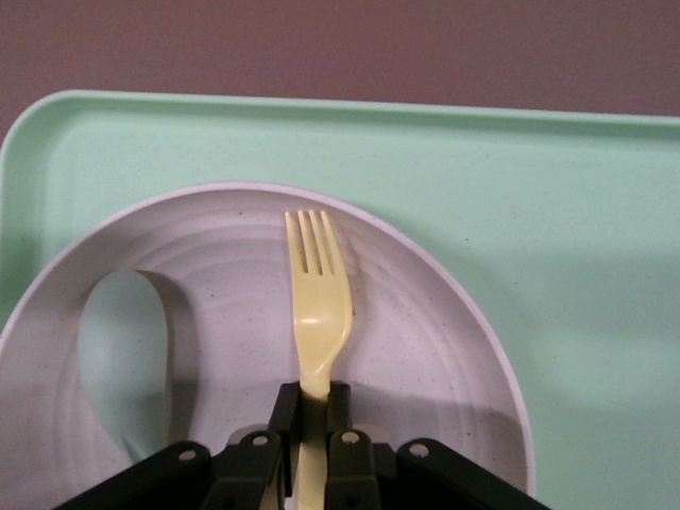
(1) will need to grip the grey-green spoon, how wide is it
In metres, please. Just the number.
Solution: 0.033
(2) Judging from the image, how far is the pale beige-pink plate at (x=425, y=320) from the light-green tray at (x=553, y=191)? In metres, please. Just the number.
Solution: 0.069
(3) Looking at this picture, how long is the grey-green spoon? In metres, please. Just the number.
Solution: 0.068
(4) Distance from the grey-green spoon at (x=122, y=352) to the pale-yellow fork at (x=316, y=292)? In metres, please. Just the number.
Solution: 0.074
